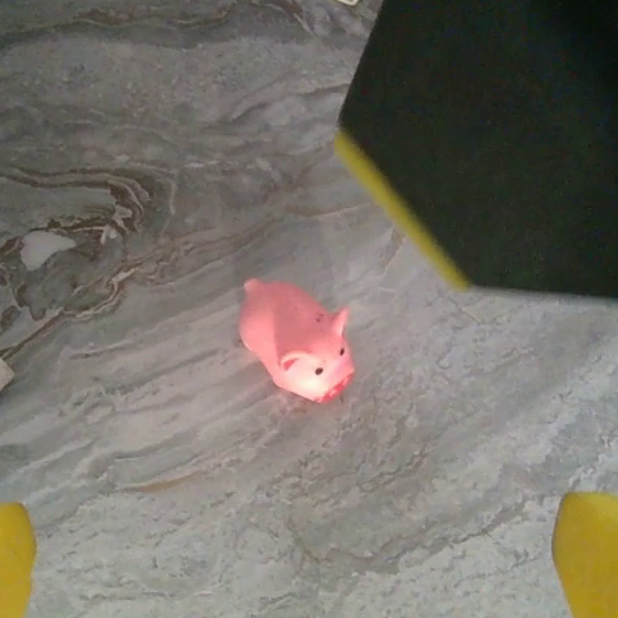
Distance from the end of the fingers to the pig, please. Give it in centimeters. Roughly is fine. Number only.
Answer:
12
